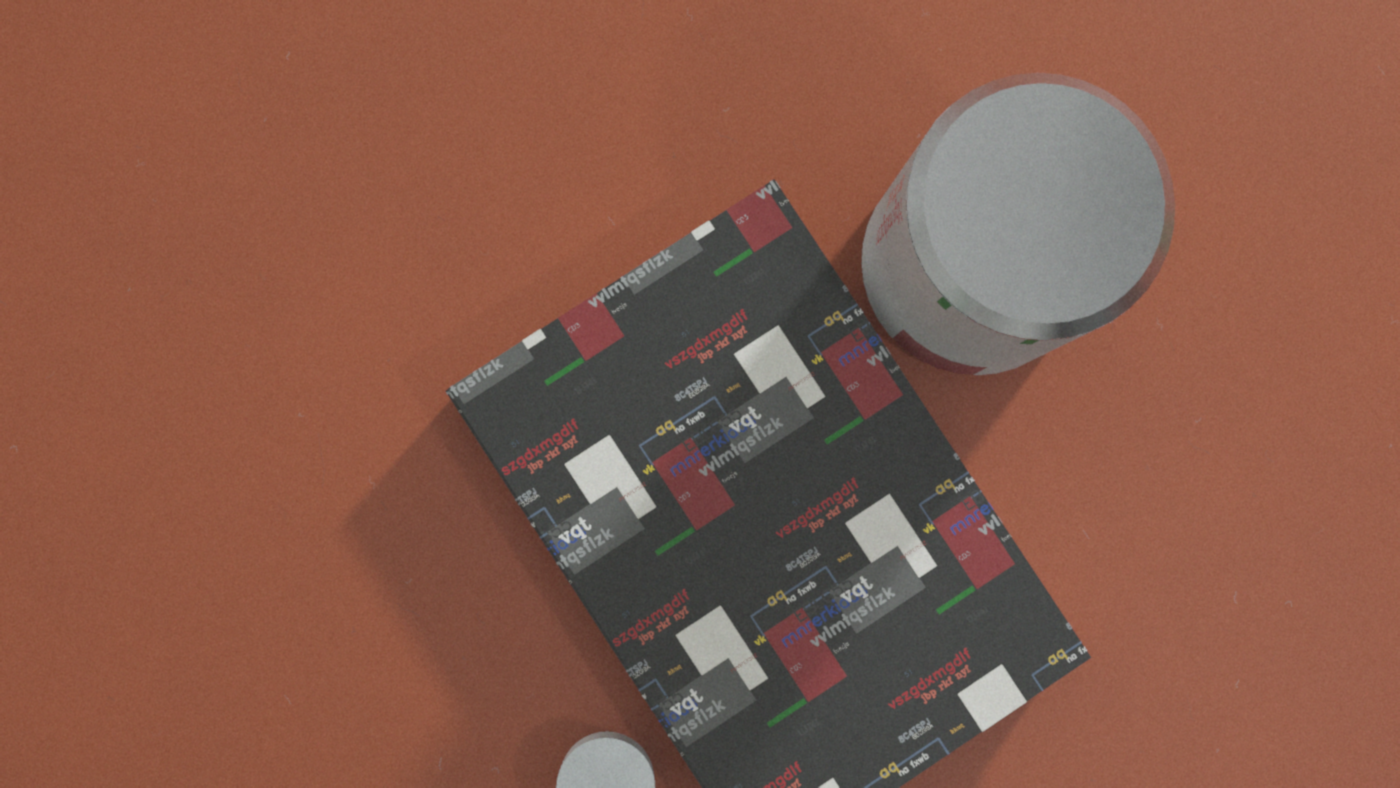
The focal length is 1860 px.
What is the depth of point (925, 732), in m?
0.576
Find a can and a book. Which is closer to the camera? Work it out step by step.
Can: at (1018, 225), depth ≈ 50.4 cm
Book: at (767, 515), depth ≈ 58.0 cm
Comparison: 50.4 < 58.0
Closer to the camera: can
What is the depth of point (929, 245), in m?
0.503
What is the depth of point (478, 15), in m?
0.615
